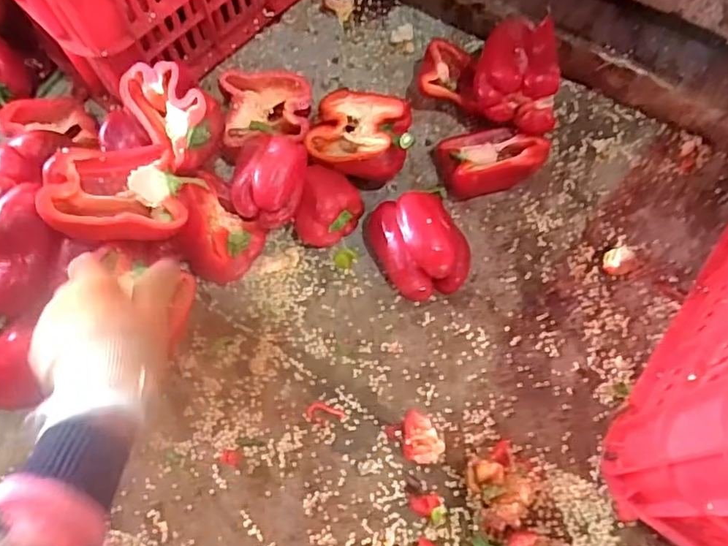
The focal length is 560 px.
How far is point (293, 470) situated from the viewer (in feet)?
1.60

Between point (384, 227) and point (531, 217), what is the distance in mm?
160

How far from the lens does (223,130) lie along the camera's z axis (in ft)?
1.76

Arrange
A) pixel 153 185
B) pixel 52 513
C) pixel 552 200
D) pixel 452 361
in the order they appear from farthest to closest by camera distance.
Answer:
pixel 552 200 > pixel 452 361 > pixel 153 185 > pixel 52 513

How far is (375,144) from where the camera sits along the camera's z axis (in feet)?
1.75

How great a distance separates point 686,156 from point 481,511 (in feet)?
1.39

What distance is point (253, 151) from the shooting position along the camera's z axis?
52.2 cm

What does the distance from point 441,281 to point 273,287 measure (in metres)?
0.16

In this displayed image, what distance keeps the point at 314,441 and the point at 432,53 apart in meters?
0.41

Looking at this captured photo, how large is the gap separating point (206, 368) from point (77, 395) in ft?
0.59

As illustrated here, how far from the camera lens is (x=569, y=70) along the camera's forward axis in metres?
0.62

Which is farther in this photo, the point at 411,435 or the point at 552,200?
the point at 552,200

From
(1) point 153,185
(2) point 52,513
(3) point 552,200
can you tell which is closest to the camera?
(2) point 52,513

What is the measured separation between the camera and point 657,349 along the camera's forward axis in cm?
52.1

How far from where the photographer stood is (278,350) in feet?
1.73

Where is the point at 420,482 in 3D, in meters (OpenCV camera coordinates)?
(0.050, 0.184, 0.483)

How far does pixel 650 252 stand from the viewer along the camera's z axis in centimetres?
56.8

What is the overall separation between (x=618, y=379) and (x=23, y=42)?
2.346 feet

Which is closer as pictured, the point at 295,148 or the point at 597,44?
the point at 295,148

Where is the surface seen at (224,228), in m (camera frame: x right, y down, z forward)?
(-0.128, -0.041, 0.510)

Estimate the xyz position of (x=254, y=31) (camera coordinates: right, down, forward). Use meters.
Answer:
(-0.127, -0.278, 0.654)

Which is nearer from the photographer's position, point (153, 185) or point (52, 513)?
point (52, 513)

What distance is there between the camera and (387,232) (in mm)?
525
